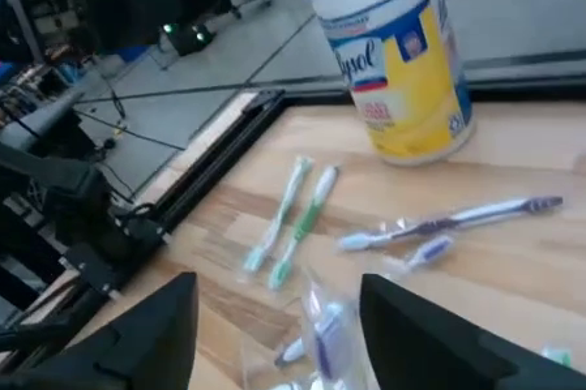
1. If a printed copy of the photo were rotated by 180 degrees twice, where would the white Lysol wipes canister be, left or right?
right
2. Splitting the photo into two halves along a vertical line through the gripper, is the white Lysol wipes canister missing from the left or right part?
left
